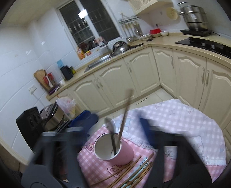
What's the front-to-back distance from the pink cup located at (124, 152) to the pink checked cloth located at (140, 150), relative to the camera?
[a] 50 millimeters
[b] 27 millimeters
[a] 50 millimeters

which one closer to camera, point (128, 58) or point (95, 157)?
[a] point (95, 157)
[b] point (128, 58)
[a] point (95, 157)

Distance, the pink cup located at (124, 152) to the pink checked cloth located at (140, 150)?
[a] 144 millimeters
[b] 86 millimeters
[b] 86 millimeters

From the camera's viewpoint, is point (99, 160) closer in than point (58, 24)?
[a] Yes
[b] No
[a] Yes

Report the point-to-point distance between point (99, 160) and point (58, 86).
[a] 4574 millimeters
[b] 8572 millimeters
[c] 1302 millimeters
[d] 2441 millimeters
[c] 1302 millimeters

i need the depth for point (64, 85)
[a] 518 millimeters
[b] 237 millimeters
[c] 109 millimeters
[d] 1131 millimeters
[d] 1131 millimeters

